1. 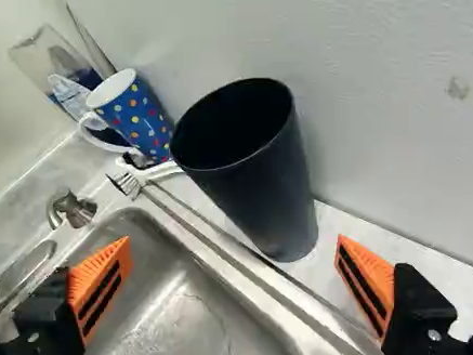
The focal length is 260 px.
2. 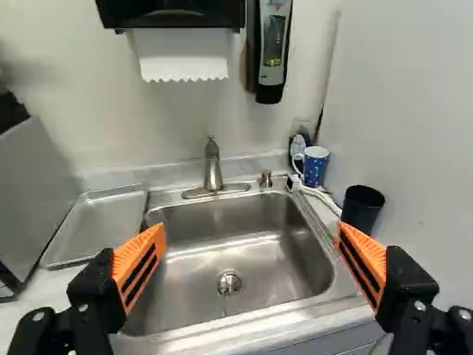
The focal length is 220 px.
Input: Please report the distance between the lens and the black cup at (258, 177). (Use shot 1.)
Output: I'd estimate 15.9 cm.
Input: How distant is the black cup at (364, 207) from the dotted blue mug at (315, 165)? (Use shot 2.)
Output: roughly 29.2 cm
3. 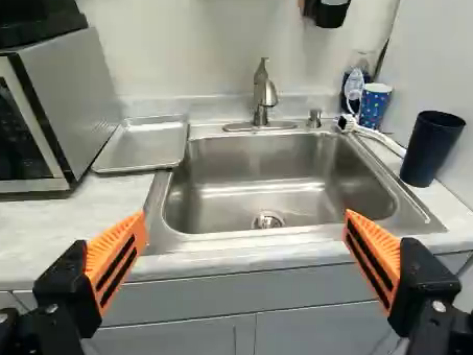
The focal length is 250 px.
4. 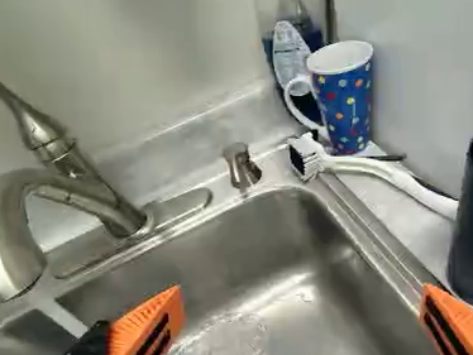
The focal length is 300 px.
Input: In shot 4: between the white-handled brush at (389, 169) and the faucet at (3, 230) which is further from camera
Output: The white-handled brush, it's more distant.
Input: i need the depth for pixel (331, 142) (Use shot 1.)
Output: About 22.3 cm.
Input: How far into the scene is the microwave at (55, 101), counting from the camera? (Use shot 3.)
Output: The camera is 51.5 cm from the microwave at (55, 101).
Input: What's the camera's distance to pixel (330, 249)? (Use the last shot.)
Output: 43.7 cm.
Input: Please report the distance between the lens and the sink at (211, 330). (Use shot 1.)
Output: Around 44.6 cm.
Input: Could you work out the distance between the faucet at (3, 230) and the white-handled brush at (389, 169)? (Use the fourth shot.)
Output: Straight line: 39.7 cm.
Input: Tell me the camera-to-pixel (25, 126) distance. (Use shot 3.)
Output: Its depth is about 48.1 cm.
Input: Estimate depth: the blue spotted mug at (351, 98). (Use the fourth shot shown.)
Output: The camera is 40.4 cm from the blue spotted mug at (351, 98).
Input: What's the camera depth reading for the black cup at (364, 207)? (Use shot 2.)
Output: I'd say 48.9 cm.
